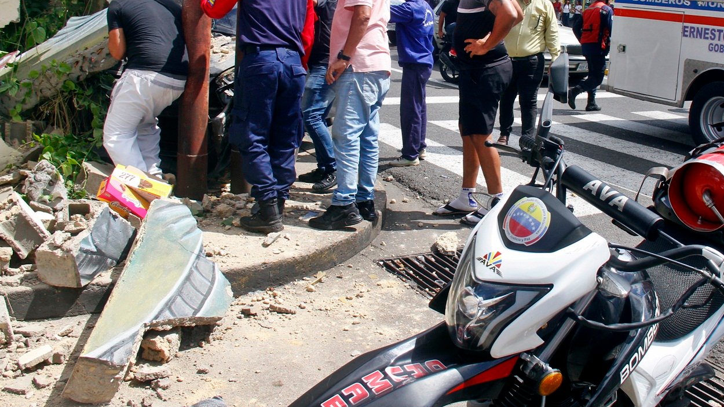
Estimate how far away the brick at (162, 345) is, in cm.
321.5
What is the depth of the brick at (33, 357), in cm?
310.4
